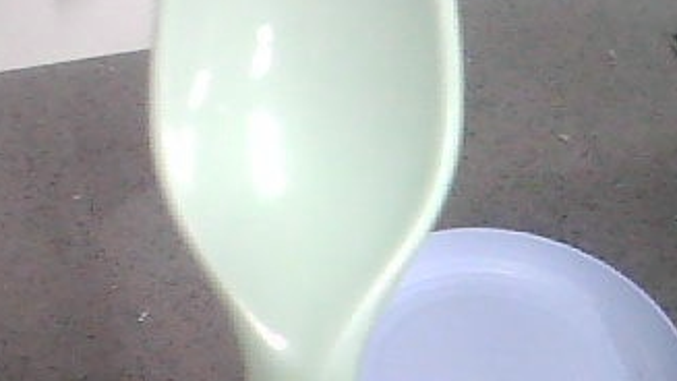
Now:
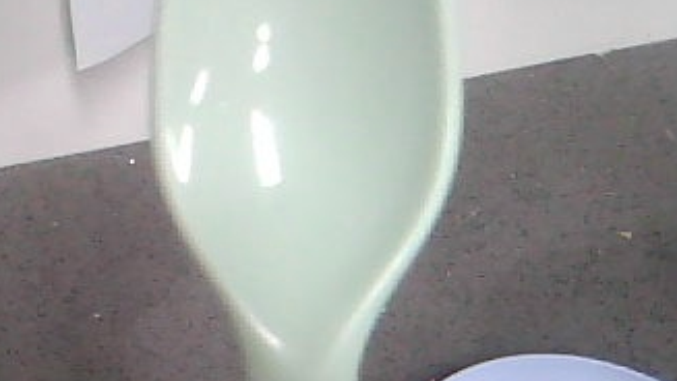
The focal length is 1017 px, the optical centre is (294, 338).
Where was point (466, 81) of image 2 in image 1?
hidden
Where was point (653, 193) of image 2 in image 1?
[592, 103]
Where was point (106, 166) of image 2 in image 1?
[89, 73]
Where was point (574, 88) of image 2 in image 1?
[525, 12]
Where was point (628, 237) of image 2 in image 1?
[566, 139]
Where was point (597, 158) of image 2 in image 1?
[542, 72]
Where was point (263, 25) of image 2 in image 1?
moved
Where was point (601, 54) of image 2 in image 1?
out of view
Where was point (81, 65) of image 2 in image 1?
out of view
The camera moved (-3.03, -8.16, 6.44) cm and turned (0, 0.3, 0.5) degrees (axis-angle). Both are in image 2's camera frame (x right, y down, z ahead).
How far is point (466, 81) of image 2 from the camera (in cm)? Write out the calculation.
Same point in image 1: hidden, so can't triangulate
Depth: about 80.1 cm
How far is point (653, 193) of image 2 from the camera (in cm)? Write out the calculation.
Same point in image 1: (592, 103)
Lens distortion: small
Corrected for the turn = (592, 103) rotated by (0, -0.3, -0.5) degrees = (584, 101)
Shift in y = 101 - 193 = -92 px
Pixels from centre = 101 - 338 = -237 px
Depth = (focal length * move down - pixels from centre * move ahead) / shift = (1017 * (-8.16) - (-237) * 6.44) / (-92) = (-8298.72 - (-1526.28)) / (-92) = -6772.44 / (-92) = 73.6 cm
